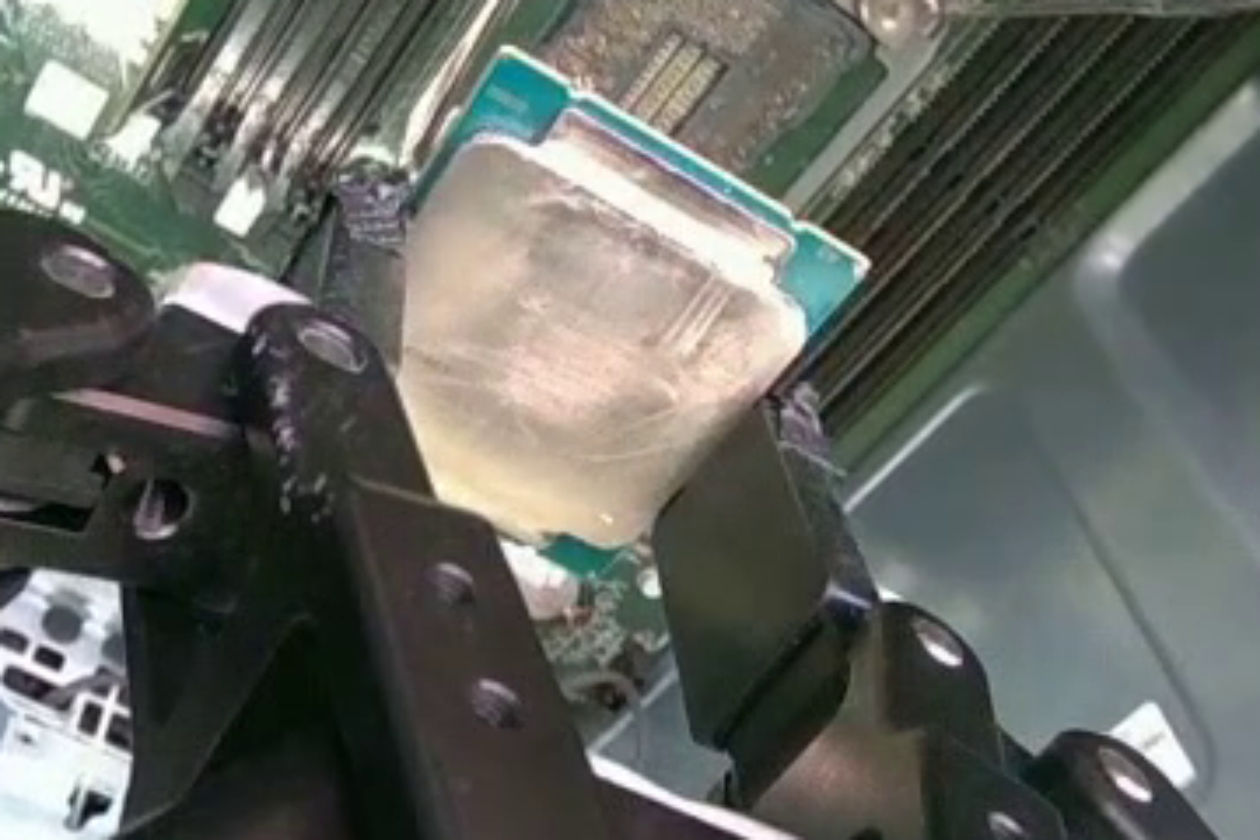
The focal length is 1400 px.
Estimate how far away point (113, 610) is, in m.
0.366
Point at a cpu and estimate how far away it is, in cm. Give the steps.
Pixel: (586, 313)
Edges: (406, 223), (728, 422)
Apparent size = sqrt((728 - 406)^2 + (422 - 223)^2) = 379 px
Physical size ≈ 4.1 cm
Distance from the camera = focal length * physical size / apparent size = 1400 * 4.1 / 379 = 15.1 cm
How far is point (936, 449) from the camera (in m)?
0.297
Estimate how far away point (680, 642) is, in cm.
14.4
